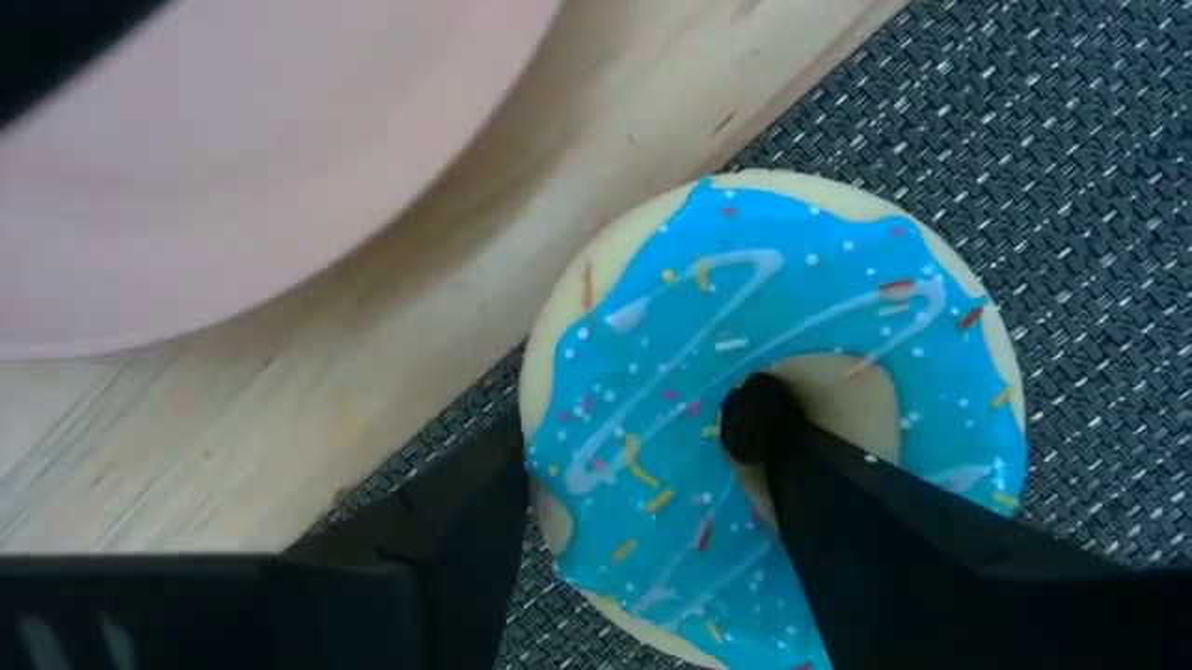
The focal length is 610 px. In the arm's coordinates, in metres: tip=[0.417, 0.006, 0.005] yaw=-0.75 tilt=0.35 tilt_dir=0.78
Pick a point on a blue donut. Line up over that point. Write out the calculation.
Blue donut: pixel (675, 401)
Spot straight below the gripper: (656, 447)
Gap right in the image ~ 0.001 m
Gap up in the image ~ 0.011 m
Image right, in the arm's axes = (cos(yaw), sin(yaw)) = (cos(-0.75), sin(-0.75)) = (0.732, -0.682)
Image up, in the arm's axes = (-sin(yaw), cos(yaw)) = (0.682, 0.732)
Move = gap right * image right + gap up * image up = 0.001 * (0.732, -0.682) + 0.011 * (0.682, 0.732) = (0.008, 0.007) m
New position = tip + move = (0.417, 0.006) + (0.008, 0.007) = (0.425, 0.013) m
Length of the move = sqrt(0.008**2 + 0.007**2) = 0.011 m
Lined up before the move (within 0.02 m)? 0.011 < 0.02, so yes
